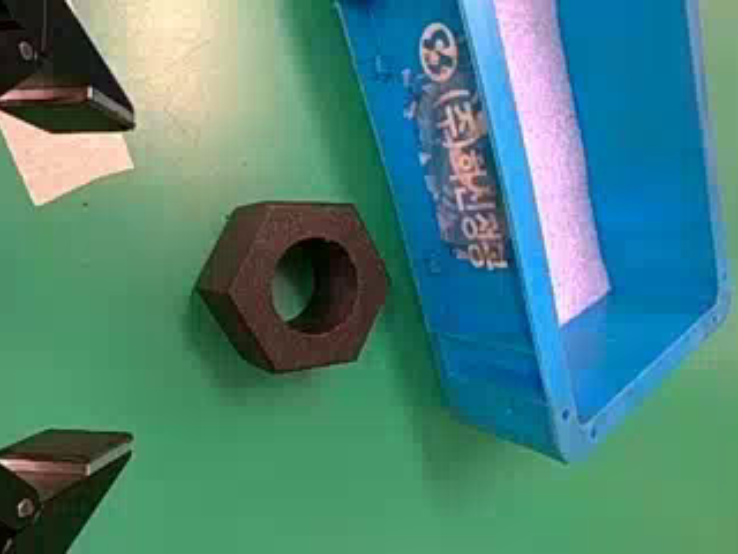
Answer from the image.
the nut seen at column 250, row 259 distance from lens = 23.8 cm.
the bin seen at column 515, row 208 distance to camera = 25.6 cm.
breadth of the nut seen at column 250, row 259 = 10.0 cm.
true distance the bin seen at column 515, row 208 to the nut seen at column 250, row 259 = 13.6 cm.
